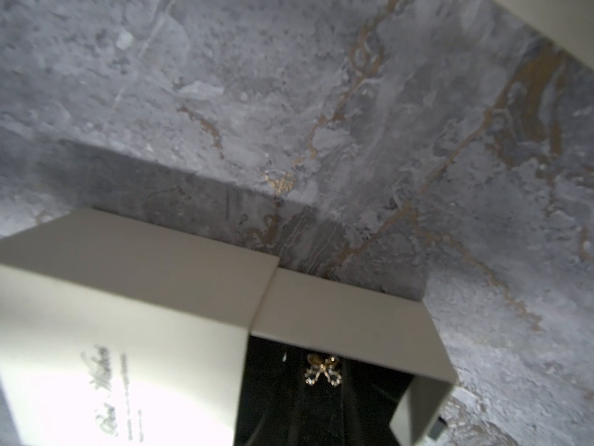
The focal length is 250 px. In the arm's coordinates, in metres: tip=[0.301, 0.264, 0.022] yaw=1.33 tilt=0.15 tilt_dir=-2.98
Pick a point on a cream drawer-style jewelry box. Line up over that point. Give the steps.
Cream drawer-style jewelry box: at (125, 309)
Spot straight below the gripper: (329, 330)
Error right in the image ≈ -0.053 m
Error up in the image ≈ 0.035 m
Image right, in the arm's axes = (cos(yaw), sin(yaw)) = (cos(1.33), sin(1.33)) = (0.238, 0.971)
Image up, in the arm's axes = (-sin(yaw), cos(yaw)) = (-0.971, 0.238)
Move = error right × image right + error up × image up = -0.053 × (0.238, 0.971) + 0.035 × (-0.971, 0.238) = (-0.047, -0.043) m
Goal = tip + move = (0.301, 0.264) + (-0.047, -0.043) = (0.254, 0.221) m
Length of the move = √((-0.047)² + (-0.043)²) = 0.064 m
Lined up to begin with (within 0.02 m)? 0.064 ≥ 0.02, so no
